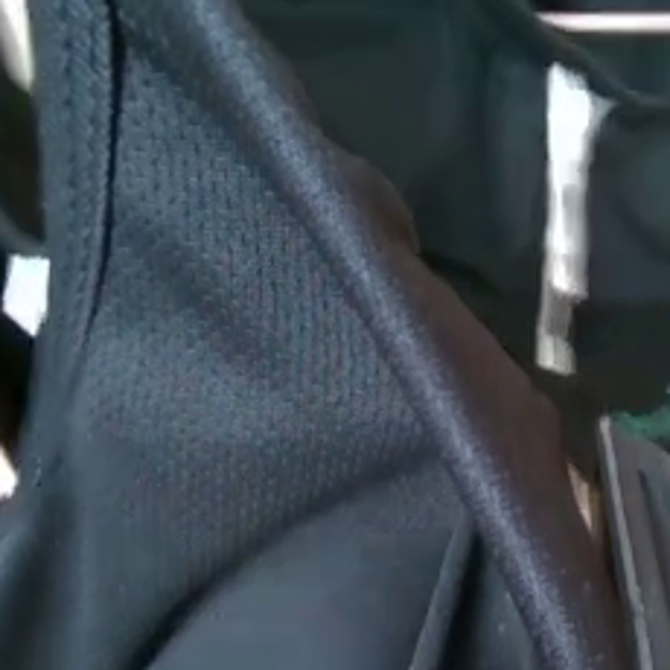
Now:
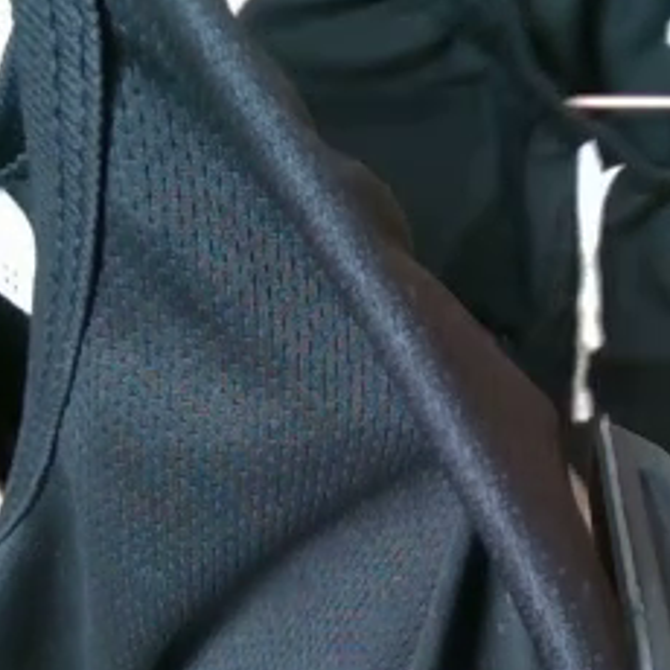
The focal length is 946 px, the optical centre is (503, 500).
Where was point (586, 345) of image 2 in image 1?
[554, 287]
